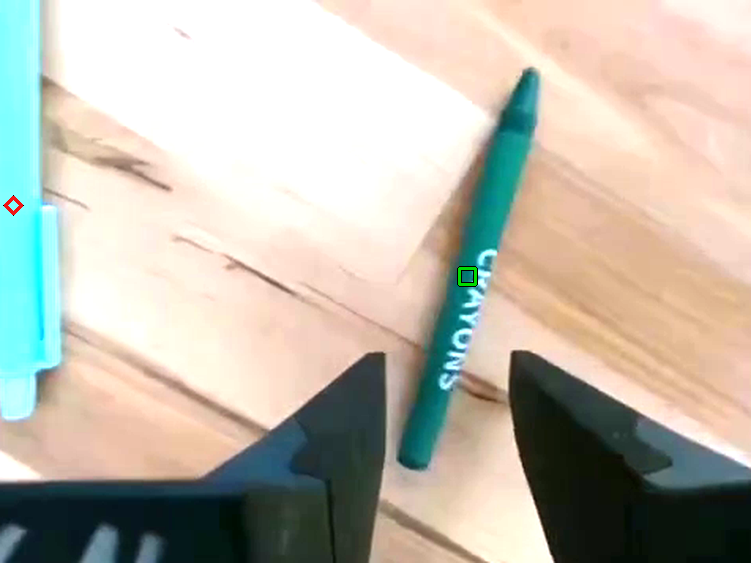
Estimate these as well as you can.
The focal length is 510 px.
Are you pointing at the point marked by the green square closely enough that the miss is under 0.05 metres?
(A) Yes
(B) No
(A)
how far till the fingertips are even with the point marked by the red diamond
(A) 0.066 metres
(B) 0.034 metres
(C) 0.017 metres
(C)
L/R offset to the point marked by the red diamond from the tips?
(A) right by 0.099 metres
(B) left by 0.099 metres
(B)
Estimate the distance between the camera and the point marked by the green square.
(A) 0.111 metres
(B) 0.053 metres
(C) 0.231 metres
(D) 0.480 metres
(A)
